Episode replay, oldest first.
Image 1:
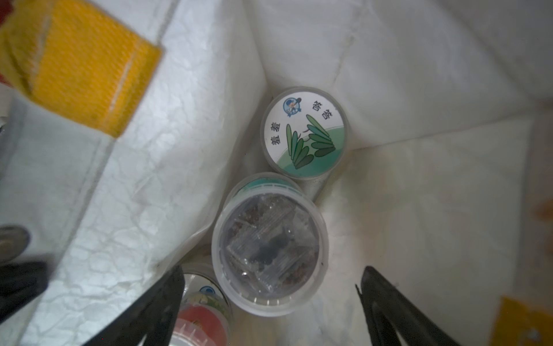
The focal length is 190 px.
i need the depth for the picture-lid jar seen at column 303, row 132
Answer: Around 178 millimetres.
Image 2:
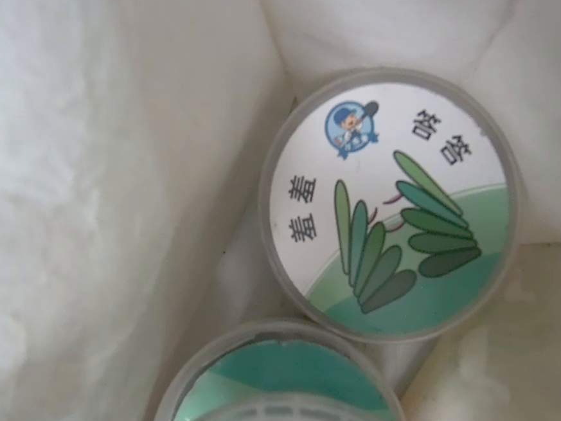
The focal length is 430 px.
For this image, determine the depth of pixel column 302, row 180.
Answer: That's 139 millimetres.
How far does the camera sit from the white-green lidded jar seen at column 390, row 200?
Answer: Roughly 137 millimetres from the viewpoint.
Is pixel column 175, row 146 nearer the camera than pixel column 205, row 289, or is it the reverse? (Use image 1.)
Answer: It looks like pixel column 175, row 146 is nearer.
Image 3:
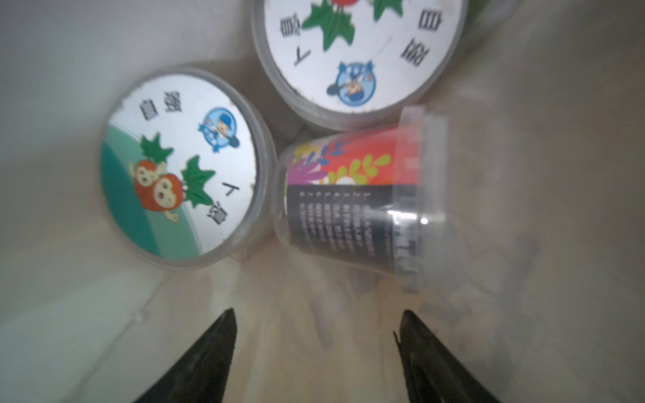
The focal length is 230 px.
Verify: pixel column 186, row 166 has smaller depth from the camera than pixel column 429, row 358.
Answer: nope
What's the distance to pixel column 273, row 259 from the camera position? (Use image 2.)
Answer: Close to 138 millimetres.
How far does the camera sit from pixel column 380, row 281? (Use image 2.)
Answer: Estimated at 135 millimetres.
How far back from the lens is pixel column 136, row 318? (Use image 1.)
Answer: Its depth is about 64 millimetres.
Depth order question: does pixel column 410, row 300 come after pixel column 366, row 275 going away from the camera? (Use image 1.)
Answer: yep
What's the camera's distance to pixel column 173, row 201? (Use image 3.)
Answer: 104 millimetres, roughly.
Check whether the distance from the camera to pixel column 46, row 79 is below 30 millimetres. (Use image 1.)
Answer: nope
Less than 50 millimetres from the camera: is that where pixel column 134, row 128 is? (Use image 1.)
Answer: nope
